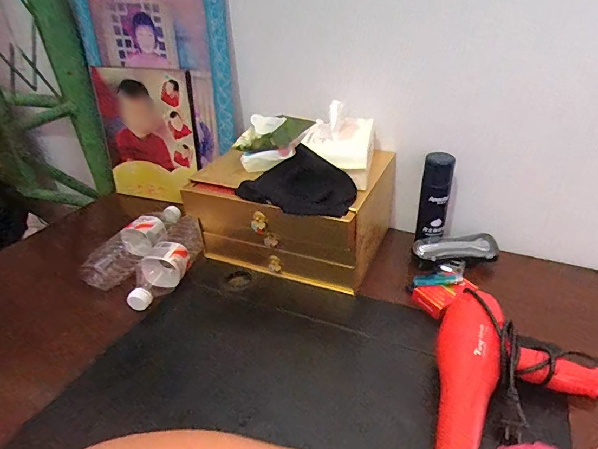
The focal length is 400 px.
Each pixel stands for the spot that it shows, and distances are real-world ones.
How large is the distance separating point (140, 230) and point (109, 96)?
15.21 inches

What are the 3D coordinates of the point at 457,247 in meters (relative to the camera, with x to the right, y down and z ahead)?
(0.285, 0.041, 0.693)

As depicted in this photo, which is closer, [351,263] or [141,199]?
[351,263]

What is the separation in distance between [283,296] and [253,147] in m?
0.26

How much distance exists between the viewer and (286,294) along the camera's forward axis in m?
0.66

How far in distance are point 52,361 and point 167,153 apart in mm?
486

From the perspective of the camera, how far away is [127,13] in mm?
834

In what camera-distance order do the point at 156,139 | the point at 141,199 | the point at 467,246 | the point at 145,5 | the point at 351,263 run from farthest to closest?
the point at 141,199 > the point at 156,139 > the point at 145,5 > the point at 467,246 > the point at 351,263

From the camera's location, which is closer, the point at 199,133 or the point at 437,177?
the point at 437,177

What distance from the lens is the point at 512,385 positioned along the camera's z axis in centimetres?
44.7

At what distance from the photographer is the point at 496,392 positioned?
451 millimetres

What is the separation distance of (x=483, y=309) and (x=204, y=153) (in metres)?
0.68

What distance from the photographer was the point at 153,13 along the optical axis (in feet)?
2.68

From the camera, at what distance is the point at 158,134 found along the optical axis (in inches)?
34.69

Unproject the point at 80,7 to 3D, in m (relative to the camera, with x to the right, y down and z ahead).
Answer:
(-0.450, -0.449, 0.852)

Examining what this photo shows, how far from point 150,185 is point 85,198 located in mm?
353

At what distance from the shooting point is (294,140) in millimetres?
662

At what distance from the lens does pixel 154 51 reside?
0.83 meters

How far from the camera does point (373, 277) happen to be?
34.25 inches

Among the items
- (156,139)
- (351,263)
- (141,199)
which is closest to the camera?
(351,263)

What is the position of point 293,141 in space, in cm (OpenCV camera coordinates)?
(-0.8, -13.9, 66.4)

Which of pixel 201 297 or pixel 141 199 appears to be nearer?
pixel 201 297

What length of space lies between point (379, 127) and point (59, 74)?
797 millimetres
